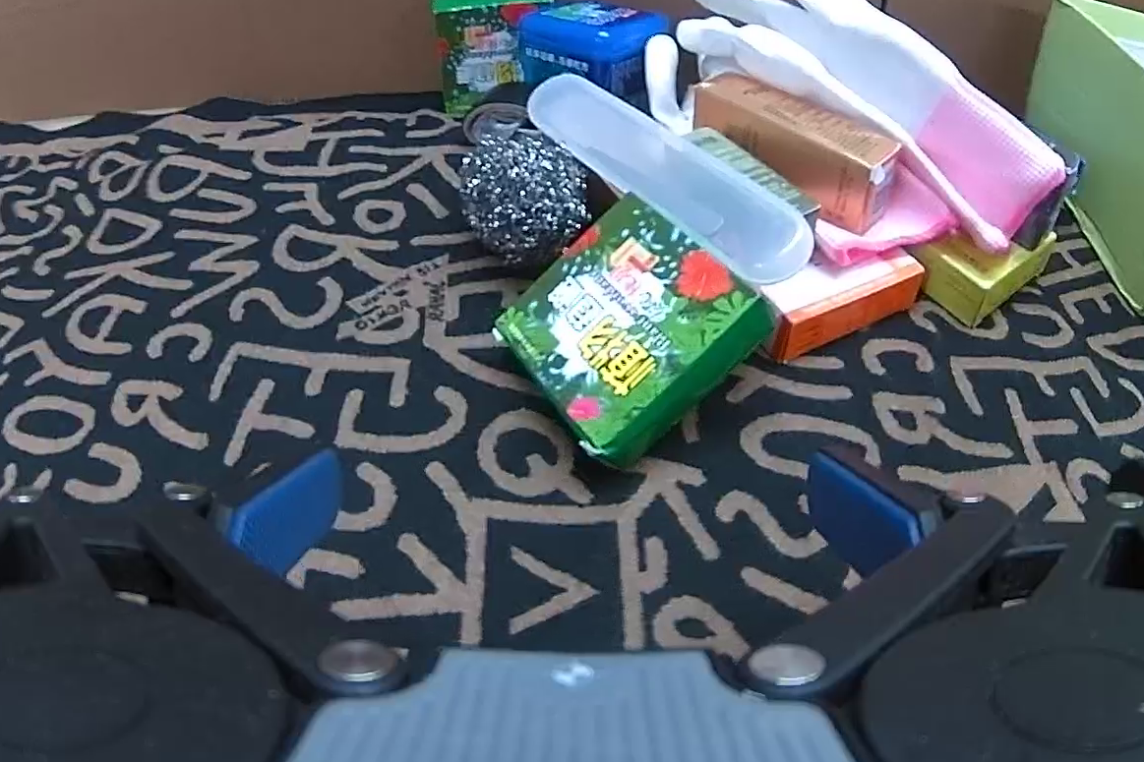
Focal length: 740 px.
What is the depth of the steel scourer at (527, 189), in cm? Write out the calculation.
Real span ~ 4.4 cm
Opposite edges: (479, 238), (567, 150)
Apparent span = sqrt((567 - 479)**2 + (238 - 150)**2) = 124 px
Distance = focal length * real span / apparent span = 740 * 4.4 / 124 = 26.3 cm
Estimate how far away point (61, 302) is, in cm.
25.6
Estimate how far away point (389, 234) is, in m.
0.295
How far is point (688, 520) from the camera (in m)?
0.195
